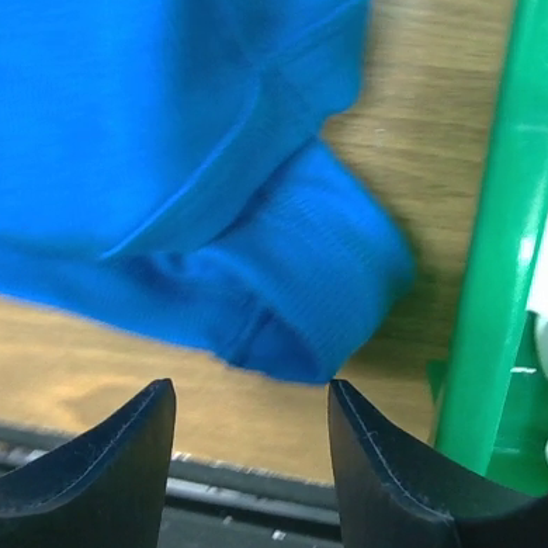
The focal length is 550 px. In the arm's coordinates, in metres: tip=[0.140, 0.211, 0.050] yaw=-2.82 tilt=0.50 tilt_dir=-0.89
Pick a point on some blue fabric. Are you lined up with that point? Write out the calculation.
Blue fabric: pixel (101, 151)
Spot straight below the gripper: (260, 369)
Error right in the image ≈ -0.028 m
Error up in the image ≈ 0.064 m
Image right, in the arm's axes = (cos(yaw), sin(yaw)) = (cos(-2.82), sin(-2.82)) = (-0.949, -0.316)
Image up, in the arm's axes = (-sin(yaw), cos(yaw)) = (0.316, -0.949)
Move = error right * image right + error up * image up = -0.028 * (-0.949, -0.316) + 0.064 * (0.316, -0.949) = (0.047, -0.052) m
New position = tip + move = (0.140, 0.211) + (0.047, -0.052) = (0.187, 0.159) m
Distance to move = sqrt(0.047^2 + (-0.052)^2) = 0.070 m
Lined up (within 0.02 m)? 0.070 >= 0.02, so no
